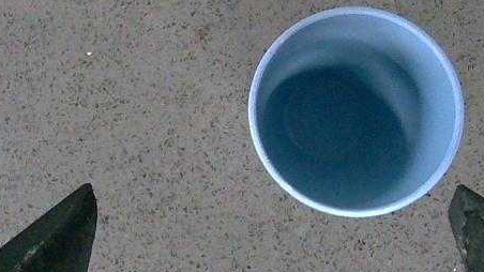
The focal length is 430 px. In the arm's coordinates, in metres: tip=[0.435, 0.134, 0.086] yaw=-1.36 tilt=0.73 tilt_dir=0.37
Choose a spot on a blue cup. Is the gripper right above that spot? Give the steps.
Blue cup: at (356, 114)
Where the gripper would land: (275, 196)
Gap right in the image ≈ 0.048 m
Gap up in the image ≈ 0.049 m
Image right, in the arm's axes = (cos(yaw), sin(yaw)) = (cos(-1.36), sin(-1.36)) = (0.209, -0.978)
Image up, in the arm's axes = (-sin(yaw), cos(yaw)) = (0.978, 0.209)
Move = gap right × image right + gap up × image up = 0.048 × (0.209, -0.978) + 0.049 × (0.978, 0.209) = (0.058, -0.037) m
Target = tip + move = (0.435, 0.134) + (0.058, -0.037) = (0.493, 0.097) m
Length of the move = √(0.058² + (-0.037)²) = 0.069 m
Lined up (within 0.02 m)? 0.069 ≥ 0.02, so no
